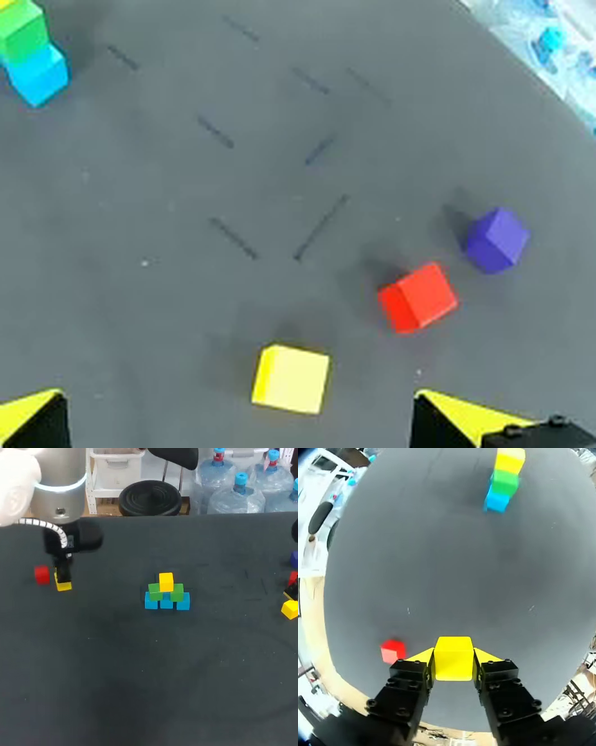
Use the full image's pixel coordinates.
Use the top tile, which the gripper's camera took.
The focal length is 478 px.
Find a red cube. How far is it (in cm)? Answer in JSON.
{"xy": [418, 298], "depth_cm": 25.9}
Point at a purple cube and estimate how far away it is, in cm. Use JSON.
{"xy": [495, 240], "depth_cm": 28.3}
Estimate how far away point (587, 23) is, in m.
1.106
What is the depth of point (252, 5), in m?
0.349
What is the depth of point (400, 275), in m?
0.297
